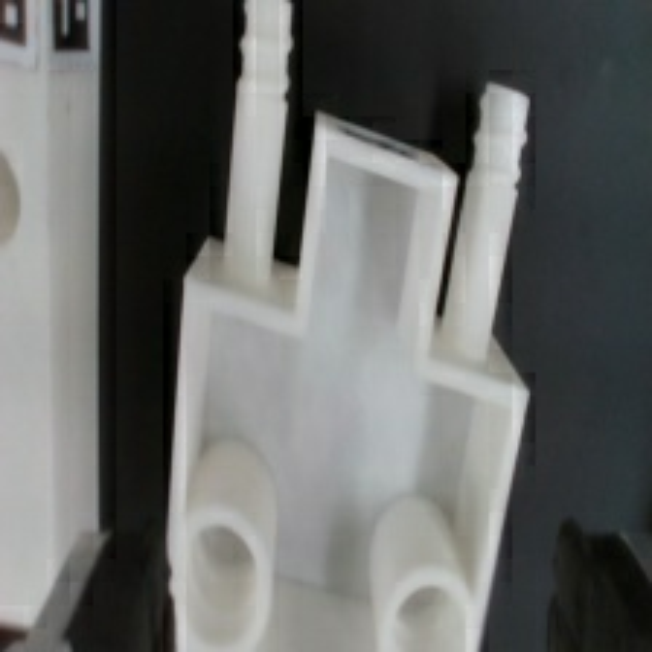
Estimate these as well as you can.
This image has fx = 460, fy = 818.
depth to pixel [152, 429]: 16.4 cm
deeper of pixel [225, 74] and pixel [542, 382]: pixel [542, 382]
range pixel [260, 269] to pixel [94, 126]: 5.8 cm
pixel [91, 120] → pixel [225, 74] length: 4.2 cm
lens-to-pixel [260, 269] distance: 13.9 cm
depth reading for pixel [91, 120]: 14.2 cm
